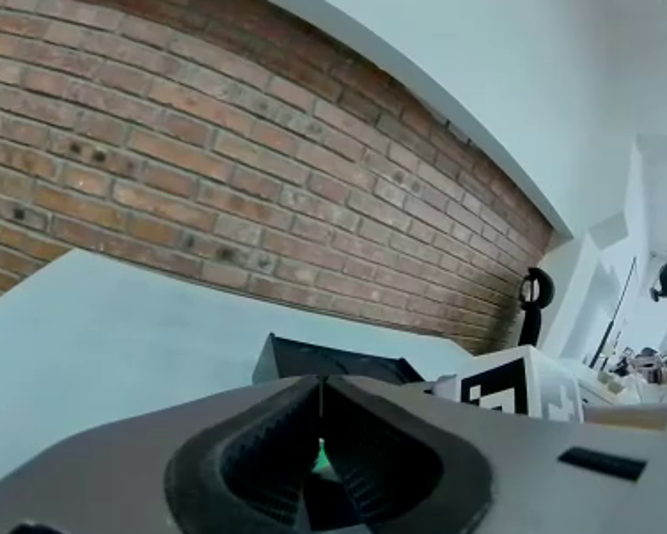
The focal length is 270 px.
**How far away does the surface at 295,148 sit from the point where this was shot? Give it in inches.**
23.1 inches.

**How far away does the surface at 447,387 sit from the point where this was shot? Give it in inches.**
6.9 inches.

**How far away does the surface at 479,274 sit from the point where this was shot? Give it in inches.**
41.0 inches.

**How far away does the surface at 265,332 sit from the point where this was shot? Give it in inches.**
20.0 inches.

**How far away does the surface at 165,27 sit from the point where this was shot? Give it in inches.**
14.8 inches.

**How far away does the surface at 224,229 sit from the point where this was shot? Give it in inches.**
22.6 inches.

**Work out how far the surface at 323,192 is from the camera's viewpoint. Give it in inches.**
25.6 inches.

